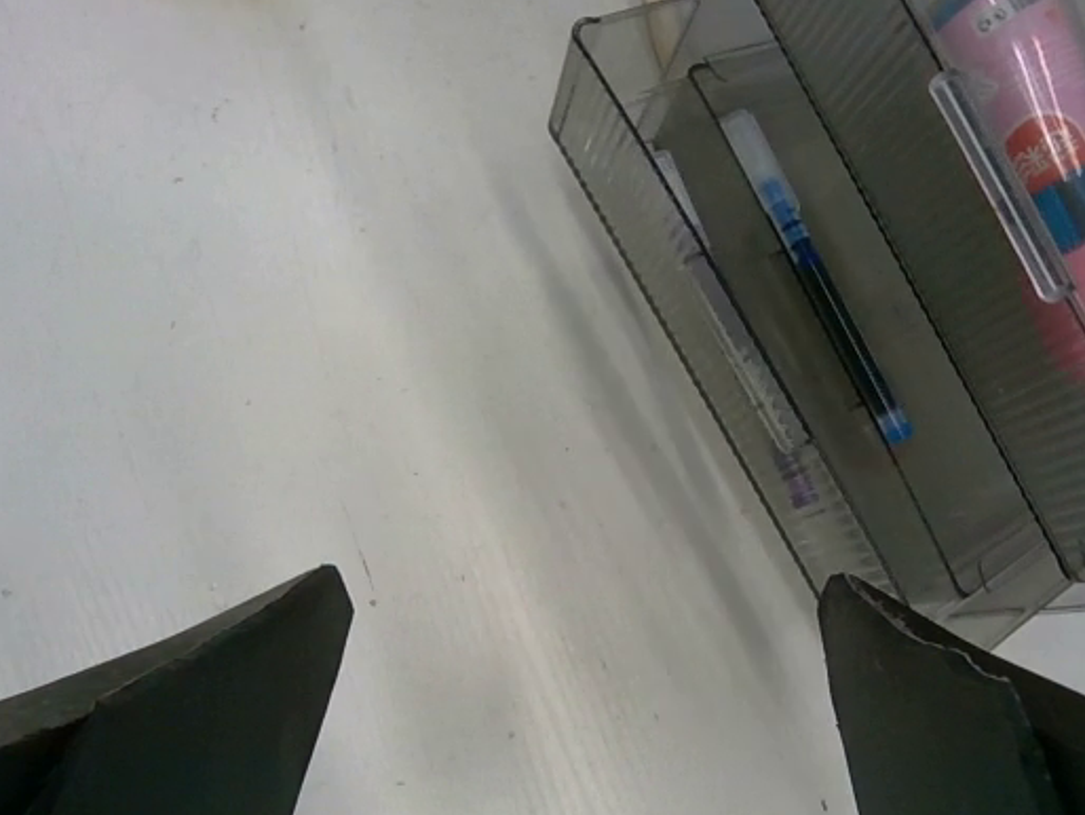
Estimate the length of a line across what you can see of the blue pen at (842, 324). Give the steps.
Physical size ≈ 14.7 cm
Edges: (733, 112), (903, 443)
Apparent size = √((903 − 733)² + (443 − 112)²) = 372 px
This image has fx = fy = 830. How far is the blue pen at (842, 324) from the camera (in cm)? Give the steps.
Distance from the camera = focal length × physical size / apparent size = 830 × 14.7 / 372 = 32.8 cm
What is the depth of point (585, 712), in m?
0.325
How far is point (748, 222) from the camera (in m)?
0.342
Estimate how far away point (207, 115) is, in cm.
33.2
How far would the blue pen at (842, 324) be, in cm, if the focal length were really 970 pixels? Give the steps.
Distance from the camera = focal length × physical size / apparent size = 970 × 14.7 / 372 = 38.3 cm
